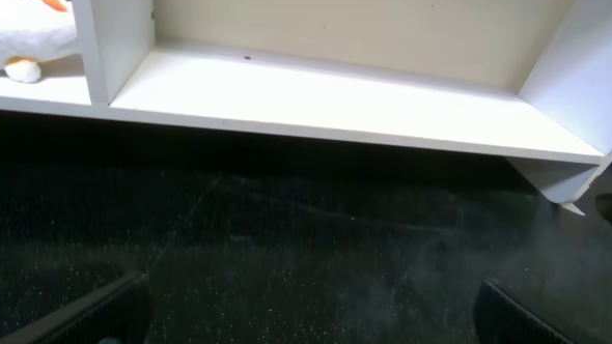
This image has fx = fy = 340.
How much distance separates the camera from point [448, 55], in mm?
Around 500 mm

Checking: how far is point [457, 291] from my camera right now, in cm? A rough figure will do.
Around 30 cm

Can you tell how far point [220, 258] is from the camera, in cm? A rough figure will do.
Around 29 cm

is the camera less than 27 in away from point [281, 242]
Yes

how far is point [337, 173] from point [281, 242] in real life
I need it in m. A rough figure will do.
Around 0.14 m

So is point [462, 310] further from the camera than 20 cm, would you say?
Yes

